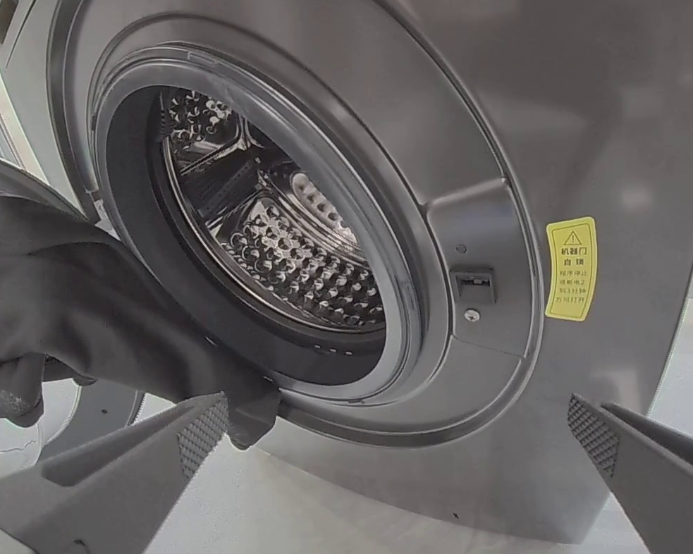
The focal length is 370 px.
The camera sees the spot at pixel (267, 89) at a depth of 15.7 cm.
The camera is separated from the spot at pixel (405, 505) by 48.8 cm.
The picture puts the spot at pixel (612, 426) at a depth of 7.5 cm.
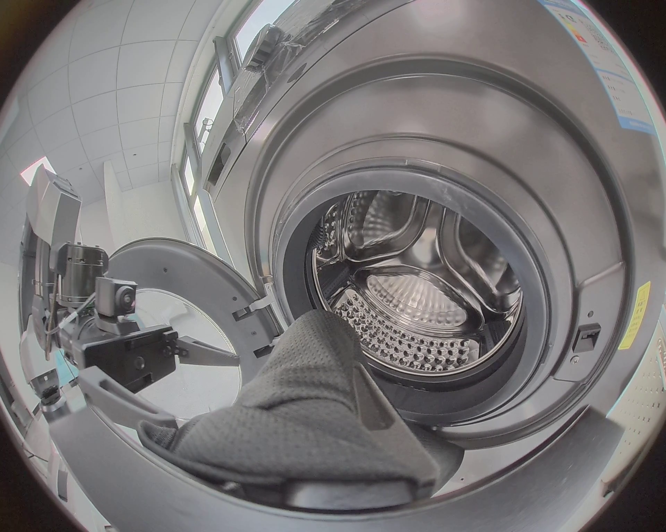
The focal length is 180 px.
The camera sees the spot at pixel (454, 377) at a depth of 20.6 cm.
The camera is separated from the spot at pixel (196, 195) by 251.9 cm.
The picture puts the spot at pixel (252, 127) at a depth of 16.5 cm.
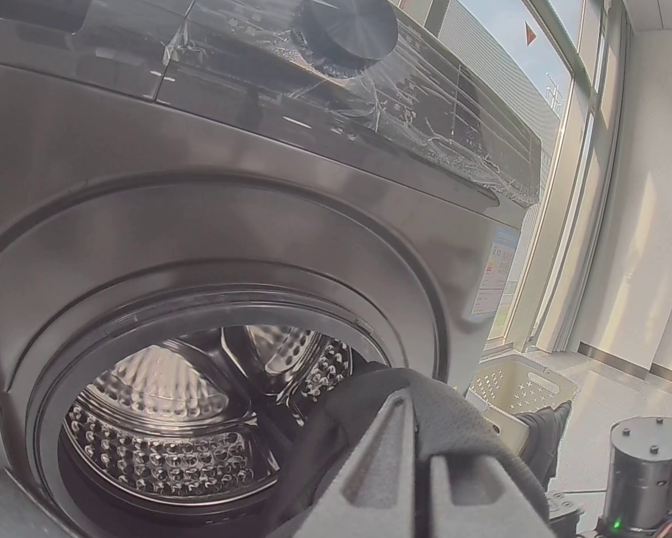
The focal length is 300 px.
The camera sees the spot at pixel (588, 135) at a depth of 140.4 cm.
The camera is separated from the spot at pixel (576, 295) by 168.8 cm.
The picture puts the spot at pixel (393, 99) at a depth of 17.4 cm.
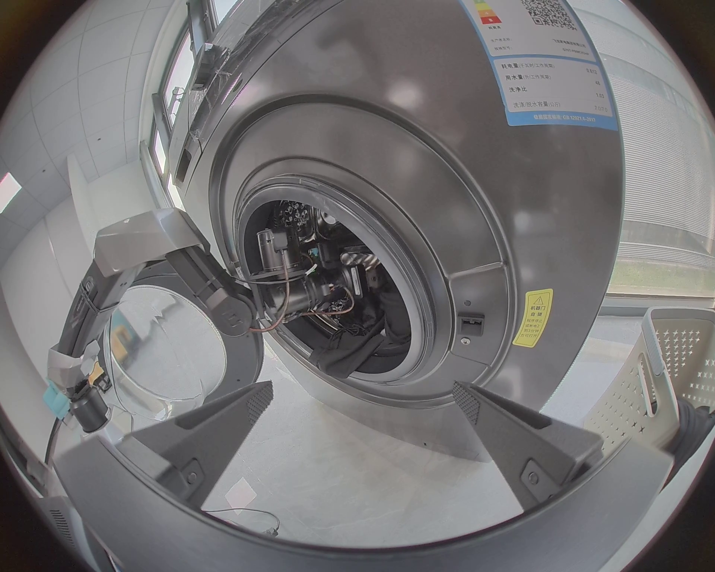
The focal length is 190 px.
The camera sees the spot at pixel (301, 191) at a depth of 15.6 cm.
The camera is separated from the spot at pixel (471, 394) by 7.7 cm.
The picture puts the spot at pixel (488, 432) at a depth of 6.1 cm.
